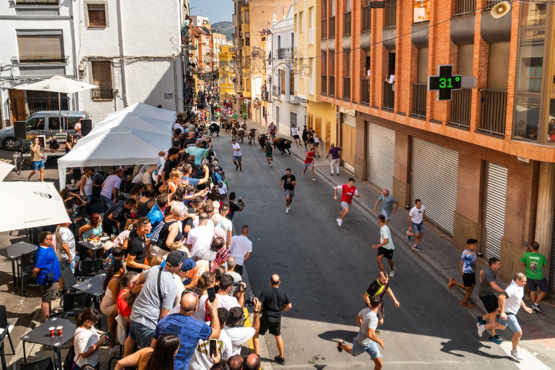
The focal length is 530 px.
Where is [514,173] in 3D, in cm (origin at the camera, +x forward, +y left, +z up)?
(1216, -541, 27)

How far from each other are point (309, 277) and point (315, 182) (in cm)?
1173

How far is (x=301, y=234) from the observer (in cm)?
1631

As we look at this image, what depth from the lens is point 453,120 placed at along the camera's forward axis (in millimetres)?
14758

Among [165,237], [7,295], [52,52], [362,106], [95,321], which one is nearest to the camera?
[95,321]

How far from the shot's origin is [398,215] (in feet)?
60.4

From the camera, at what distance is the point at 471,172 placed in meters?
14.5

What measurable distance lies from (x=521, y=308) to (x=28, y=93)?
27.6 meters

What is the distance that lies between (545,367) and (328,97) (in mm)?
21558

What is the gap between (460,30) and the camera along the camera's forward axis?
46.8ft

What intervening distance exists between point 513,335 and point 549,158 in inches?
143

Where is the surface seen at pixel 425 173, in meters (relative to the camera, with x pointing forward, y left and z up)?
(17.95, -4.98, 0.40)

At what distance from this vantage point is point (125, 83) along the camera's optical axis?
102 ft

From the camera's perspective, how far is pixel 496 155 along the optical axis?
515 inches

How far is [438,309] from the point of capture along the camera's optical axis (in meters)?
11.2

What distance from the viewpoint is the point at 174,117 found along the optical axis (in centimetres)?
2634

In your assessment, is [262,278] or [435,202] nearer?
[262,278]

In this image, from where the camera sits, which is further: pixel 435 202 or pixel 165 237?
pixel 435 202

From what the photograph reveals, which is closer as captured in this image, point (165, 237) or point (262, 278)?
point (165, 237)

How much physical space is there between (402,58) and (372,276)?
29.1ft

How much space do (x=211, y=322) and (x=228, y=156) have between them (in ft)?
83.8

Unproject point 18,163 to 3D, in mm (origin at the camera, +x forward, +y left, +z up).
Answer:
(22172, 10756, 887)

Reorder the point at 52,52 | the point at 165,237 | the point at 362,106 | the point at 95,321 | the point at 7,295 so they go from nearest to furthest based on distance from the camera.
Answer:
the point at 95,321 → the point at 165,237 → the point at 7,295 → the point at 362,106 → the point at 52,52
